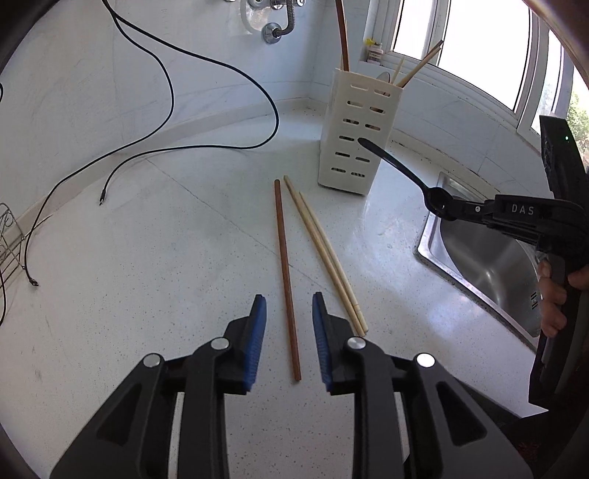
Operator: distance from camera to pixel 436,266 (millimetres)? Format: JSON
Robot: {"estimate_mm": 236}
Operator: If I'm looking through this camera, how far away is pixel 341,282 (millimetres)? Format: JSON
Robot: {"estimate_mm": 209}
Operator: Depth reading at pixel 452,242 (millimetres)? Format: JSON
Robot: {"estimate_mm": 317}
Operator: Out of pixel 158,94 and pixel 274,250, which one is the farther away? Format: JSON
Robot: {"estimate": "pixel 158,94"}
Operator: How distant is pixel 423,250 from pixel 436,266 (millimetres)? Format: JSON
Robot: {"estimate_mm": 26}
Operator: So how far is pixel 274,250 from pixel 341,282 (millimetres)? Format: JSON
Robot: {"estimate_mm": 74}
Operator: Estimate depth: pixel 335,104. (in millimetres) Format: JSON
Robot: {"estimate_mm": 228}
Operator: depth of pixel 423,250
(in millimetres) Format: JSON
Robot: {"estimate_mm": 250}
